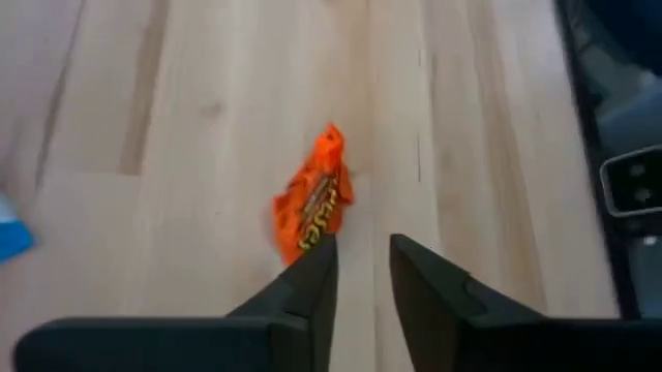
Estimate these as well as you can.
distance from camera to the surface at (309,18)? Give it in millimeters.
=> 232 mm
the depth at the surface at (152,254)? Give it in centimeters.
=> 16.9 cm
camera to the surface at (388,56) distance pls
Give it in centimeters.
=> 24.1 cm
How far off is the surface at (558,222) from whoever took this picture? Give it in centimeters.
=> 24.4 cm
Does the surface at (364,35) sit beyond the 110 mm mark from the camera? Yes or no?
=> yes
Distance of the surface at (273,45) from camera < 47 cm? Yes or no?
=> yes
